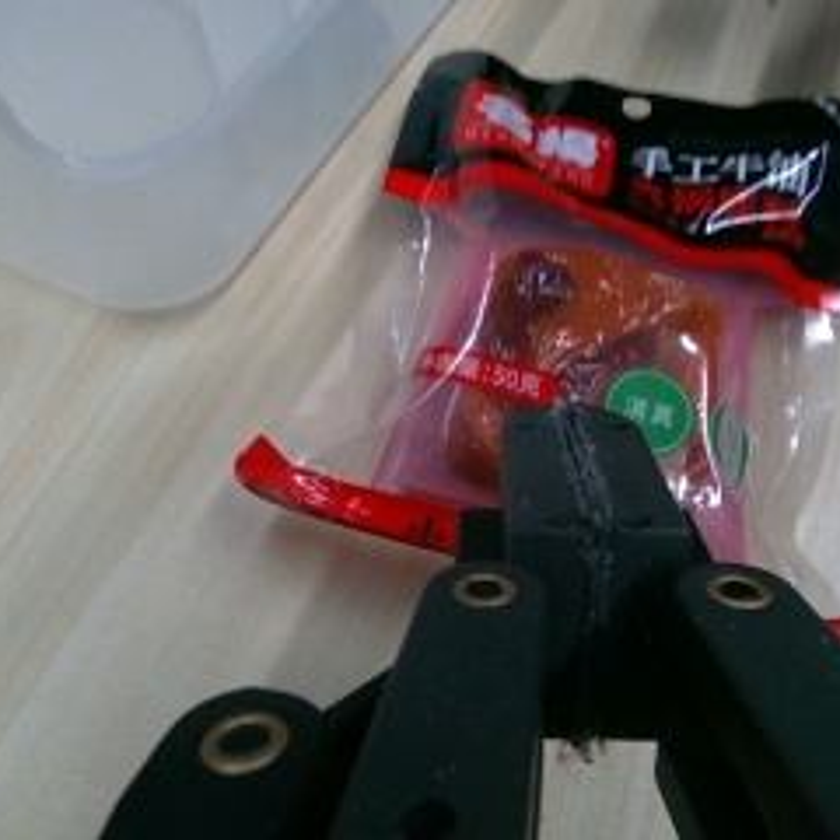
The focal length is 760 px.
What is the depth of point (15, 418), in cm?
15.5
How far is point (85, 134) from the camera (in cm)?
18.5
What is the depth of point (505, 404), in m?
0.14
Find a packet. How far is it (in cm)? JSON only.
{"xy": [628, 271], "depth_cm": 16.6}
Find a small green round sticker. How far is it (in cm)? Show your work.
Position in the image: (649, 397)
Endpoints: (621, 375), (687, 437)
Span in the image = √((687 - 621)² + (437 - 375)²) = 91 px
Actual span ≈ 1.8 cm
Distance = focal length × actual span / span in the image = 760 × 1.8 / 91 = 15.0 cm
